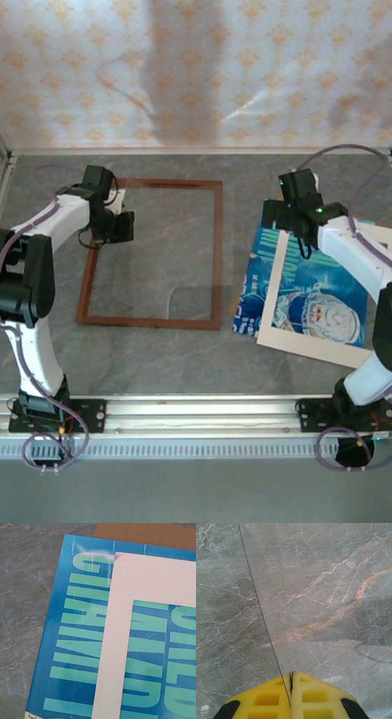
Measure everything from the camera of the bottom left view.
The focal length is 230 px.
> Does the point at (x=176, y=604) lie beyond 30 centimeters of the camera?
no
